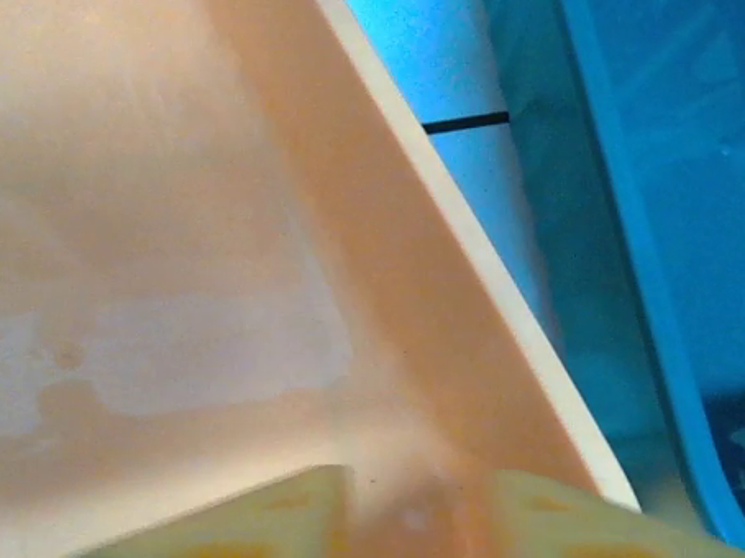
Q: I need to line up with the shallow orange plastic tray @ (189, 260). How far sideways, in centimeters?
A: 5.9cm left or so.
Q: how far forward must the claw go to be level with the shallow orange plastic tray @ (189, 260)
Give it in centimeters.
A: 8.2cm or so.
